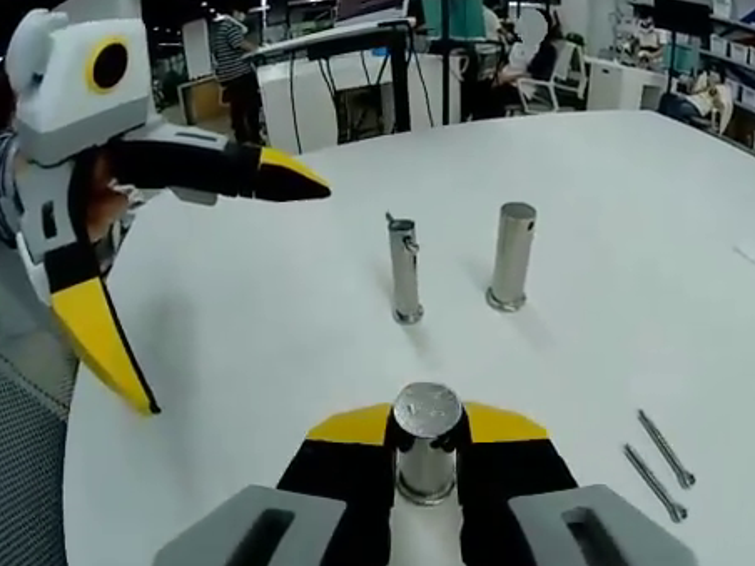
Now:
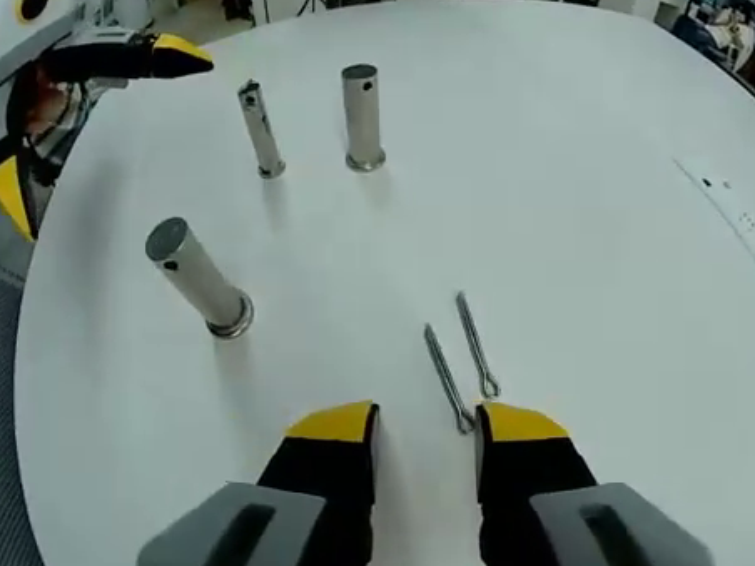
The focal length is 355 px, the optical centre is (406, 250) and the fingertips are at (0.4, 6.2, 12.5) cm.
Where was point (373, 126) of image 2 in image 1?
[521, 264]
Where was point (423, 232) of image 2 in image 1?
[588, 363]
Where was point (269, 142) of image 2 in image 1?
[412, 286]
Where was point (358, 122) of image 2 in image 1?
[506, 261]
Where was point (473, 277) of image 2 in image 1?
[644, 394]
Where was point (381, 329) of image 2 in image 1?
[587, 459]
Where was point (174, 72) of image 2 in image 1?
[282, 195]
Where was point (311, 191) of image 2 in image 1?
[462, 335]
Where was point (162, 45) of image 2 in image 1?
[270, 161]
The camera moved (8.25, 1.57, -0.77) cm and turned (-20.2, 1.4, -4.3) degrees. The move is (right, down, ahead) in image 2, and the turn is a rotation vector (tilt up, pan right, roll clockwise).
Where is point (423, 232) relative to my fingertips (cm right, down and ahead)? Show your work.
In image 1: (588, 363)
Lens distortion: too large to triangulate
Estimated depth ≈ 18.9 cm
Right of the camera = (x − centre x) × depth / focal length = (423 − 406) × 18.9 / 355 = 0.9 cm
Down from the camera = (y − centre y) × depth / focal length = (232 − 250) × 18.9 / 355 = -1.0 cm
Offset = (right, down, depth) − fingertips = (0.9, -1.0, 18.9) − (0.4, 6.2, 12.5) = (0.5, -7.2, 6.4) cm
Would closing now pinch that exact spot? no
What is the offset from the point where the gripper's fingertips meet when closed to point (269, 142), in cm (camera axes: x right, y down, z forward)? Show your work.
In image 1: (412, 286)
Lens distortion: too large to triangulate
Estimated depth ≈ 19.4 cm
Right of the camera ≈ -8.2 cm
Down from the camera ≈ -6.4 cm
Offset = (right, down, depth) − fingertips = (-8.2, -6.4, 19.4) − (0.4, 6.2, 12.5) = (-8.6, -12.6, 6.9) cm
Would closing now pinch that exact spot? no
